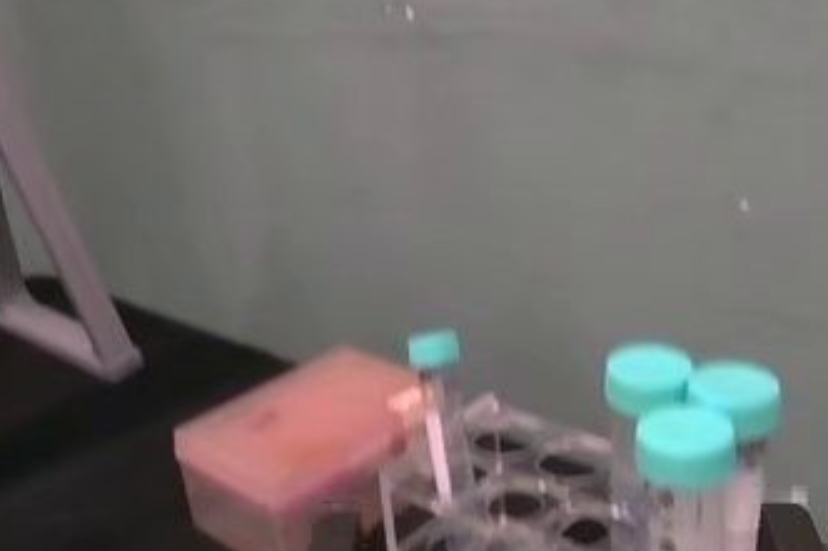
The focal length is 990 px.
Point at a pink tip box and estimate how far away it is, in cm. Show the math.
Location: (295, 452)
Endpoints: (195, 524), (407, 418)
Apparent size = √((407 - 195)² + (524 - 418)²) = 237 px
Actual size ≈ 12.2 cm
Distance = focal length · actual size / apparent size = 990 · 12.2 / 237 = 51.0 cm
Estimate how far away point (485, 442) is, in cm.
45.0
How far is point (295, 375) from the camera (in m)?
0.546
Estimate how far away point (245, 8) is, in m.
1.047
